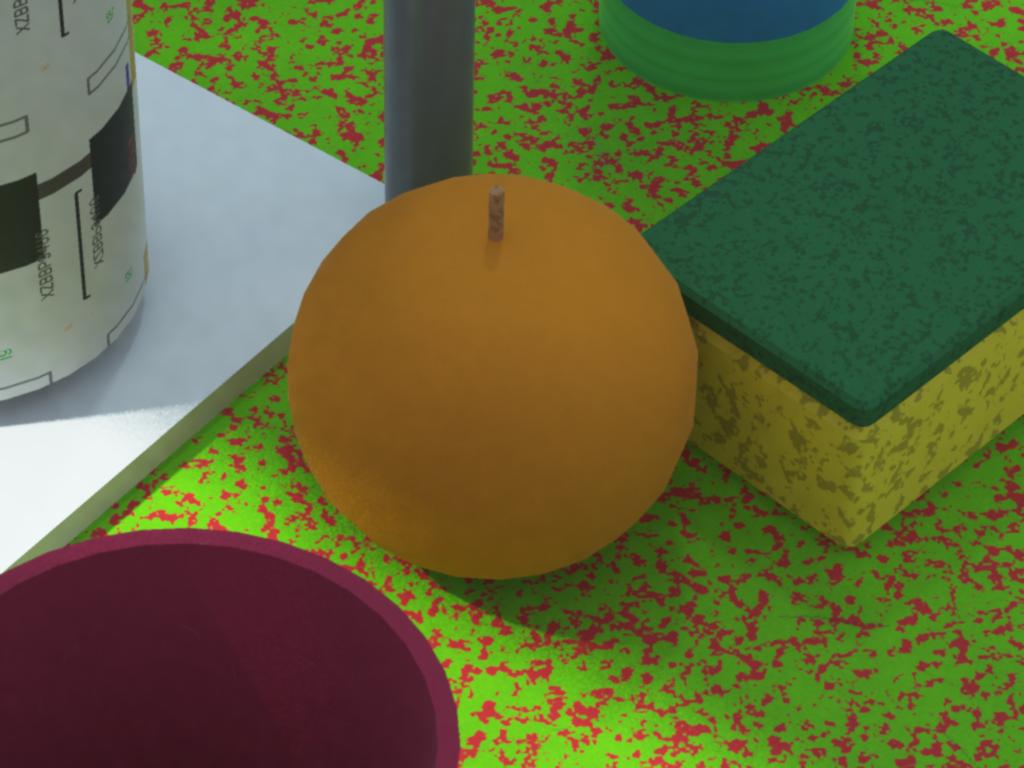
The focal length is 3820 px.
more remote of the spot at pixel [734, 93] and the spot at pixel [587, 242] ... the spot at pixel [734, 93]
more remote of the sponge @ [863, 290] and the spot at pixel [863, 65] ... the spot at pixel [863, 65]
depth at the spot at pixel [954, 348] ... 0.65 m
